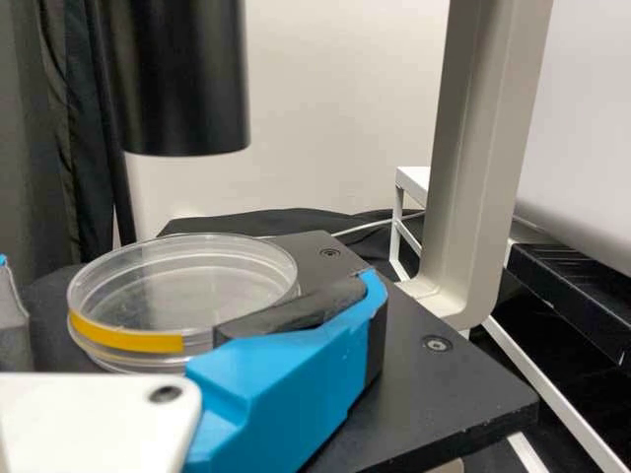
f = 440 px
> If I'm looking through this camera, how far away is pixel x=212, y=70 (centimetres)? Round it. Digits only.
13
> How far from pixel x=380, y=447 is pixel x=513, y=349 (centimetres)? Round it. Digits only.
29
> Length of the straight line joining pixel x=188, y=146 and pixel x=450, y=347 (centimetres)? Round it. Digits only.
13
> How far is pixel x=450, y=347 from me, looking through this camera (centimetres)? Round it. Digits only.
18
